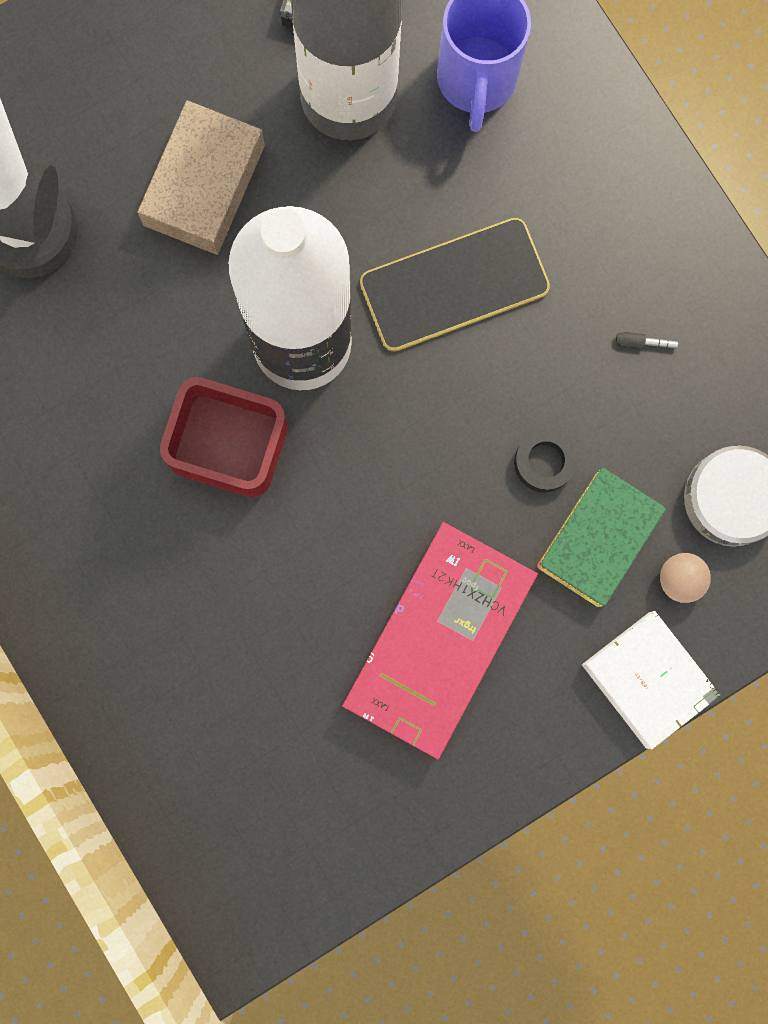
Operator: What distance separates the bin @ (224, 437) from the camera?
Robot: 1.3m
Operator: How far away does the spot at pixel (21, 219) sit from the point where this was shot?
Robot: 1.2m
Operator: Is the plug @ (642, 340) set back farther from the camera than the spot at pixel (698, 726)? Write 1 for yes and 0 for no.
Robot: 0
Operator: does the box @ (440, 640) sit further than 2m away from the lens
Write 1 for yes and 0 for no.
Robot: 0
